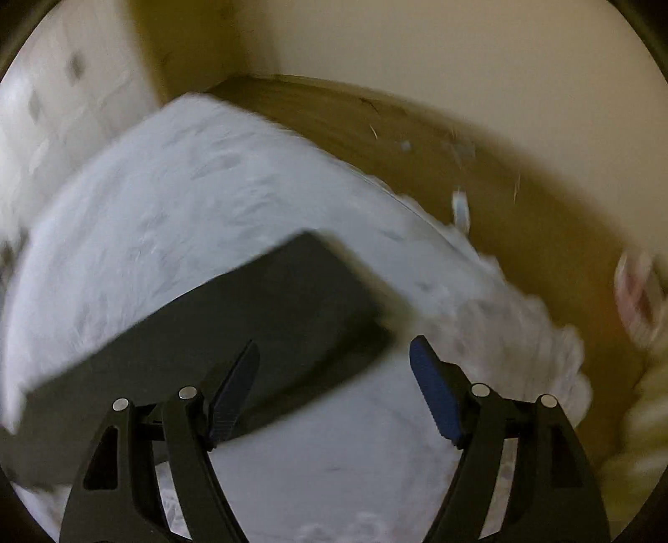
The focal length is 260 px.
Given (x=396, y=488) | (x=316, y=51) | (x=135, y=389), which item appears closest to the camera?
(x=396, y=488)

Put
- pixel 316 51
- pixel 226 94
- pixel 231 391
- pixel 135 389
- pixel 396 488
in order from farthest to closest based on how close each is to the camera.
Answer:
pixel 226 94
pixel 316 51
pixel 135 389
pixel 396 488
pixel 231 391

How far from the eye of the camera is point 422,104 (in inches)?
47.49

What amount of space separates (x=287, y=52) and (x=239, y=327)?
2572 millimetres

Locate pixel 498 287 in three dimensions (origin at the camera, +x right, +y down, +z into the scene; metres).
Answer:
(0.148, 0.013, 0.195)

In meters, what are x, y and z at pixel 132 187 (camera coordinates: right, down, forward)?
(-0.426, -0.182, 0.404)

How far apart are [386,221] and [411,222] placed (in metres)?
0.026

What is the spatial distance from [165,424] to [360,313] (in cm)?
16.0

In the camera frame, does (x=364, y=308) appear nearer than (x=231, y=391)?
No

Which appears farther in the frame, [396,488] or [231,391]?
[396,488]

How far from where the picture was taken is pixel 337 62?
1.425 metres

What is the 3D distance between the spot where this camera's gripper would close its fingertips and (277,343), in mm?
76

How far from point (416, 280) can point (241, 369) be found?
0.529 feet

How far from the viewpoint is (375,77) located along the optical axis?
4.300ft

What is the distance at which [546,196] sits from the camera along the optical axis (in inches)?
35.82

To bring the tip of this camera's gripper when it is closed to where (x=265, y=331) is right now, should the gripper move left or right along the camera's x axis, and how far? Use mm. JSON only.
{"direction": "left", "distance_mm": 54}

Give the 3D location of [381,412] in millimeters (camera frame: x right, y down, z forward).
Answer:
(33, 96, 155)

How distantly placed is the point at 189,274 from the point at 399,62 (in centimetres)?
158.1

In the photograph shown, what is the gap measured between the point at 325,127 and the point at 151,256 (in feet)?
4.728

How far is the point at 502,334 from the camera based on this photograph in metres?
0.170

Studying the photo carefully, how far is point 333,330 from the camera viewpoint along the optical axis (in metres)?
0.191

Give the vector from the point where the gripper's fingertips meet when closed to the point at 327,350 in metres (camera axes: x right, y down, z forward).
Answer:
(-0.005, 0.021, 0.054)

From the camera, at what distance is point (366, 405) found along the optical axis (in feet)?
0.522

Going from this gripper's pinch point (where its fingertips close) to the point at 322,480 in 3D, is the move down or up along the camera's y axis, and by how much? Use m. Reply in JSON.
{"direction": "down", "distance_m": 0.102}

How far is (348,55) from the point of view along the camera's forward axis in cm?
131.2

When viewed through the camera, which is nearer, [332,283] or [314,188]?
[332,283]

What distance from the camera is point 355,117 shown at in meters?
1.444
